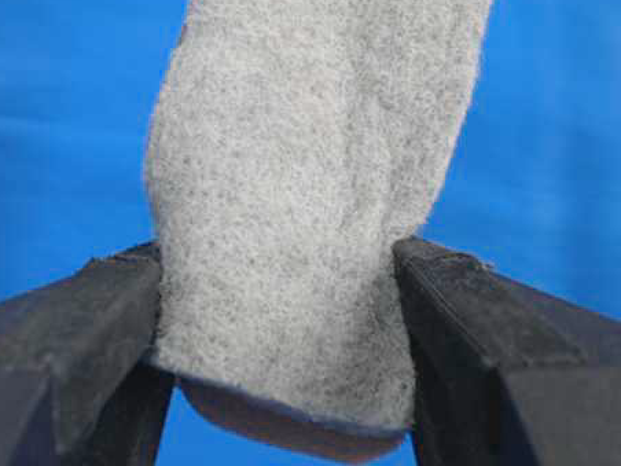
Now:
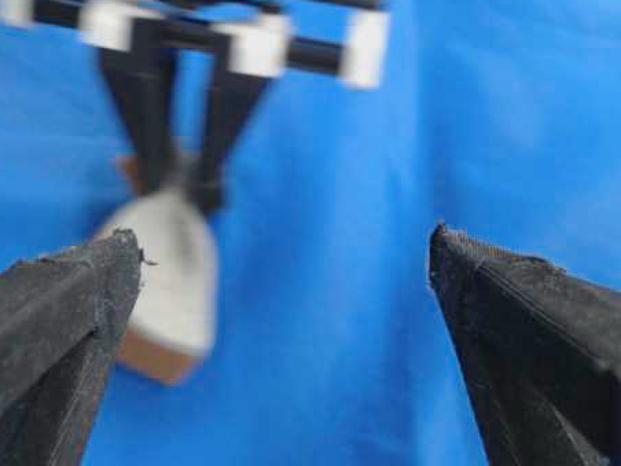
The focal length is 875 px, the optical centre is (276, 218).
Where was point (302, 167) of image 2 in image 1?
hidden
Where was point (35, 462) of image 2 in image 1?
on the gripper
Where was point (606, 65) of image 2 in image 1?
out of view
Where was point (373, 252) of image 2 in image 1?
hidden
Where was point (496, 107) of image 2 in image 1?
out of view
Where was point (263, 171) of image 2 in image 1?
hidden
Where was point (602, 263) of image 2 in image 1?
out of view
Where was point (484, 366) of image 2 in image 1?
on the gripper
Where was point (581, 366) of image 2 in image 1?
on the gripper
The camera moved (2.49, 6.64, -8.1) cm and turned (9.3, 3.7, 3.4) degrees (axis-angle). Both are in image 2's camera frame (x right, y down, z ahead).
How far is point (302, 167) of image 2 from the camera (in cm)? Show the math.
Match in image 1: hidden, so can't triangulate
Estimated depth ≈ 41.5 cm
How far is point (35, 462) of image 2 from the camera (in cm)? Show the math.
Match in image 1: it moves with the camera, so can't triangulate
Estimated depth ≈ 12.8 cm
